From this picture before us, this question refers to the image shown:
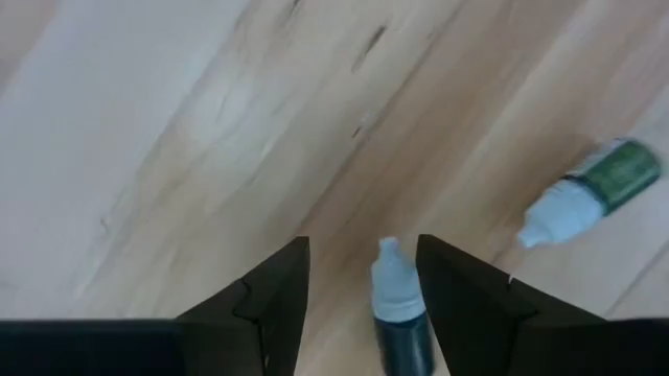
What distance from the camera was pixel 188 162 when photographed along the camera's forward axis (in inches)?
4.51

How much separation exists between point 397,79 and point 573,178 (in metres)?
0.068

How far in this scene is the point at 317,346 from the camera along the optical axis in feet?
0.421

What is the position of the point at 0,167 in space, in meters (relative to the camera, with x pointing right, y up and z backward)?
(-0.109, 0.008, -0.109)

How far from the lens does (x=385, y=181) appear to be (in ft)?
0.399

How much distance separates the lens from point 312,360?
12.9cm

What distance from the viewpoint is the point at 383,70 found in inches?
4.58

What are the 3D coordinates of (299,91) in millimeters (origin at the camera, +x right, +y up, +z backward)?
(-13, 34, -115)

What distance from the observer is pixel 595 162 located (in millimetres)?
112

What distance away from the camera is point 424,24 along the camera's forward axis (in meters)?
0.115

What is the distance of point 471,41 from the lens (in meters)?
0.118

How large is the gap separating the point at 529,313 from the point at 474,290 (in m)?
0.013

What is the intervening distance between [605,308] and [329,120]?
0.446 ft

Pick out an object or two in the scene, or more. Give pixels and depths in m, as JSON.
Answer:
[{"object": "small dropper bottle", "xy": [397, 312], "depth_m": 0.111}]

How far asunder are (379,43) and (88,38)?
3.70 inches
